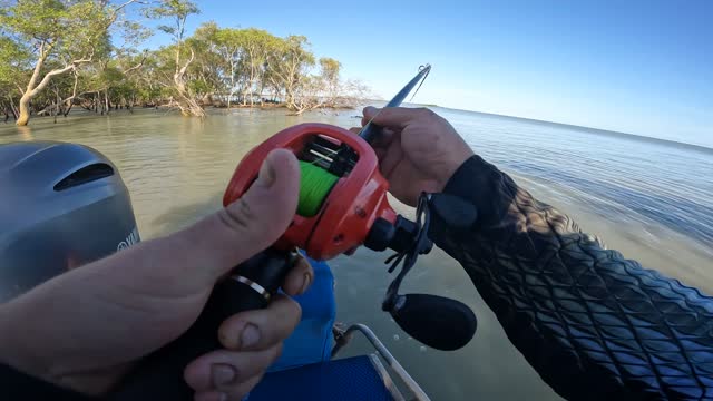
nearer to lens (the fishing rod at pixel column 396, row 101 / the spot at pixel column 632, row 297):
spot at pixel column 632, row 297
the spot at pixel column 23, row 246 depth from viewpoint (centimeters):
56.7
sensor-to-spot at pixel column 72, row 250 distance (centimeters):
63.2
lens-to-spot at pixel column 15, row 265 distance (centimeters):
55.8
